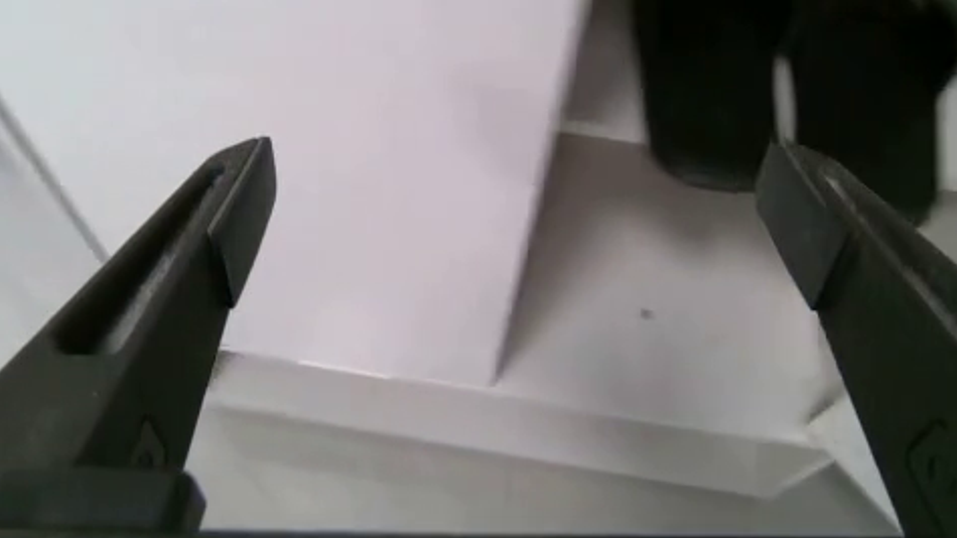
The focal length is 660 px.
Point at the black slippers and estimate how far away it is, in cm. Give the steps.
Position in the image: (792, 53)
Opposite edges: (638, 43), (934, 103)
Apparent span = √((934 − 638)² + (103 − 43)²) = 302 px
Real span ≈ 13.5 cm
Depth = focal length × real span / apparent span = 660 × 13.5 / 302 = 29.5 cm
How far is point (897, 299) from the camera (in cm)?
8.8
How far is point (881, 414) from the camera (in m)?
0.092
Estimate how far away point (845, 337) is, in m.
0.101
